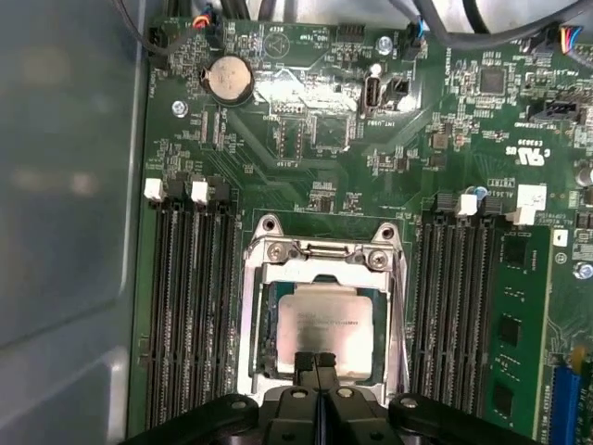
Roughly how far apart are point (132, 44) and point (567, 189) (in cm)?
21.0

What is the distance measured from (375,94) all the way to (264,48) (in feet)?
0.190

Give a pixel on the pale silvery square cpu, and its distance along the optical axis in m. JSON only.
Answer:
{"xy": [323, 321], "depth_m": 0.166}

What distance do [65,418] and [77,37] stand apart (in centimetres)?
13.9

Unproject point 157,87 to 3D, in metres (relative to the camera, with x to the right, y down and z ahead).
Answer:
(-0.065, -0.066, 0.175)

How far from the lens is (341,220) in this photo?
6.82 inches

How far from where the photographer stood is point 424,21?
149mm

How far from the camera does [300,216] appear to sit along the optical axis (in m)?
0.174

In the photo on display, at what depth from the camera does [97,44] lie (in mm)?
137

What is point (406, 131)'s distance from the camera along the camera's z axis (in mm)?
172

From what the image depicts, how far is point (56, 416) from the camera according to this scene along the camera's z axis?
0.132 m

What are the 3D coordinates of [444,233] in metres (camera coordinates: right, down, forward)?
(0.069, 0.003, 0.169)

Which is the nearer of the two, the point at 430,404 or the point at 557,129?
the point at 430,404

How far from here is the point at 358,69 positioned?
0.172 meters

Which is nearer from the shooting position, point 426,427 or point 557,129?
point 426,427

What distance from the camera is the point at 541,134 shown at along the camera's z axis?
0.170 m

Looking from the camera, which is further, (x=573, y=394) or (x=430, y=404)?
(x=573, y=394)

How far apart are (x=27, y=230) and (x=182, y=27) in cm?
12.0
